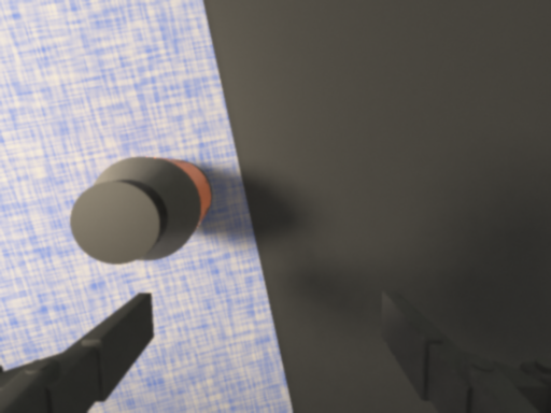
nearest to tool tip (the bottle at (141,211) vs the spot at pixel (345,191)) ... bottle at (141,211)
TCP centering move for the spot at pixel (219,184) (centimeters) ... 3.8 left, 4.7 up
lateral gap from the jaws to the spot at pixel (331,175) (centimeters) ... 4.4 right
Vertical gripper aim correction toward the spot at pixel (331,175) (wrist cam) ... up
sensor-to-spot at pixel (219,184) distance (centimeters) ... 21.7
